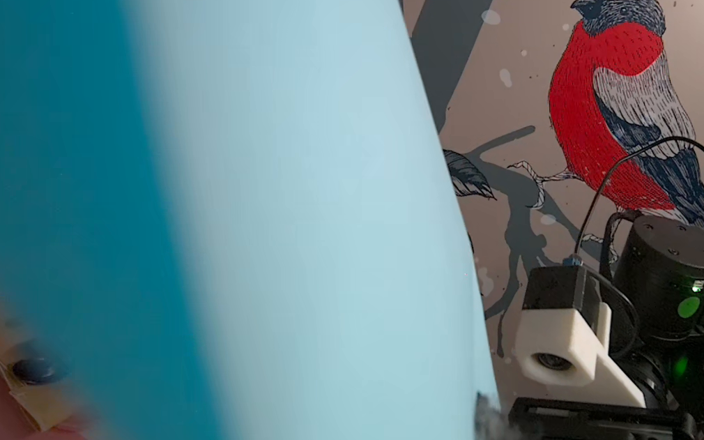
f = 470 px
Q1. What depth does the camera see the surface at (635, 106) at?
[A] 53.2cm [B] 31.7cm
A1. A

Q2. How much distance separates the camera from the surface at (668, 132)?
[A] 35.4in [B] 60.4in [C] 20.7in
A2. C

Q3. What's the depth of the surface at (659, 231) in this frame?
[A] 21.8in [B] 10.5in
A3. B

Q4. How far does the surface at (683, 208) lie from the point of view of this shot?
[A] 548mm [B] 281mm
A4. A

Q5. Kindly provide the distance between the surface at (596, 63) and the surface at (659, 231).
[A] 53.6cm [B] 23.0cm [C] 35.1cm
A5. C

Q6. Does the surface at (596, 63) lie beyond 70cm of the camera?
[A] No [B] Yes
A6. A

